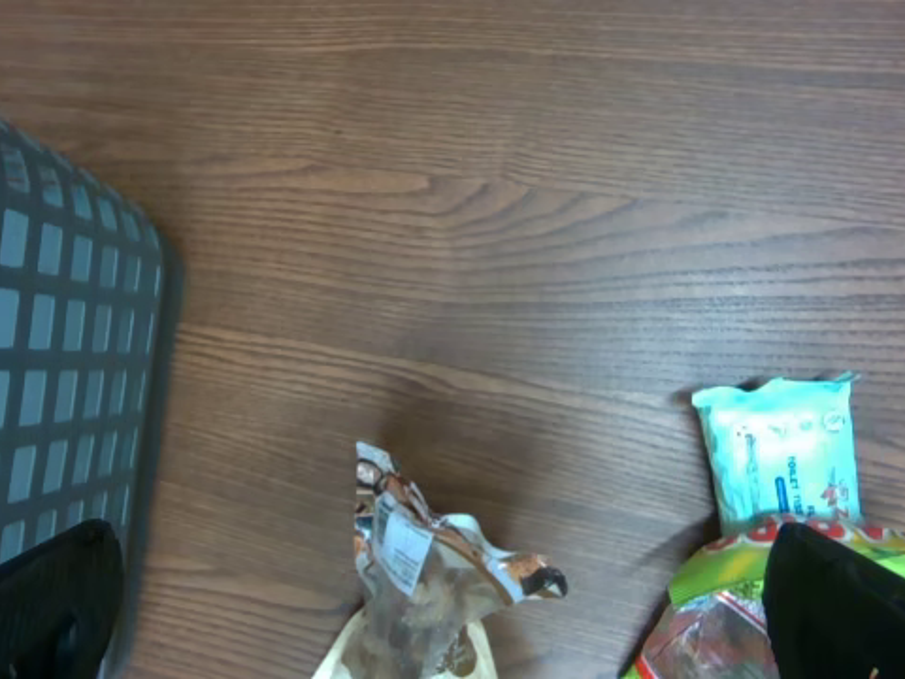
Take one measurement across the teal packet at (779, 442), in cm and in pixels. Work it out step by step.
Actual size ≈ 7.1 cm
Edge pixels: (772, 380), (788, 511)
Apparent size = sqrt((788 - 772)^2 + (511 - 380)^2) = 132 px
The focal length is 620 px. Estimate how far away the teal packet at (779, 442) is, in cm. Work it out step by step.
Depth = focal length * actual size / apparent size = 620 * 7.1 / 132 = 33.3 cm
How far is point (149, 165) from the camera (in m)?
0.44
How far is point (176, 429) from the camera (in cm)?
42.6
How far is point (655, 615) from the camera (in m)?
0.36
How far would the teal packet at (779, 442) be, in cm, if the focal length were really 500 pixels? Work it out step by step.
Depth = focal length * actual size / apparent size = 500 * 7.1 / 132 = 26.9 cm
